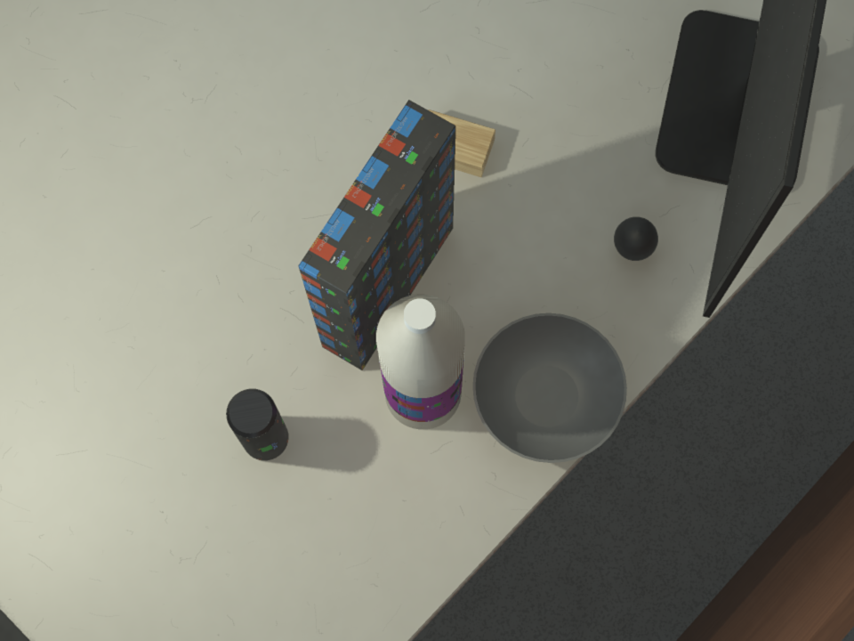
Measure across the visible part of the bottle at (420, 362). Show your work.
Physical span ≈ 8.2 cm
Opposite edges: (380, 362), (463, 362)
Span in the image = 463 − 380 = 83 px
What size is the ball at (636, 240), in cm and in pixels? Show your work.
Physical span ≈ 5.0 cm
Opposite edges: (636, 216), (636, 260)
Span in the image = 260 − 216 = 44 px
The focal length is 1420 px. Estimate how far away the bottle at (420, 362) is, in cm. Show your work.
Depth = focal length × physical span / span in the image = 1420 × 8.2 / 83 = 140.3 cm
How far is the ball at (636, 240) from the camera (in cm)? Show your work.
Depth = focal length × physical span / span in the image = 1420 × 5.0 / 44 = 161.4 cm
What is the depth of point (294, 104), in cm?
173.4
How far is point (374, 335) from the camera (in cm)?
159.4
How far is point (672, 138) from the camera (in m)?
1.707
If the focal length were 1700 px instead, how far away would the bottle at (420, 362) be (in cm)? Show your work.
Depth = focal length × physical span / span in the image = 1700 × 8.2 / 83 = 168.0 cm
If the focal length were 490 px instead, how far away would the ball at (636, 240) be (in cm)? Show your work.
Depth = focal length × physical span / span in the image = 490 × 5.0 / 44 = 55.7 cm
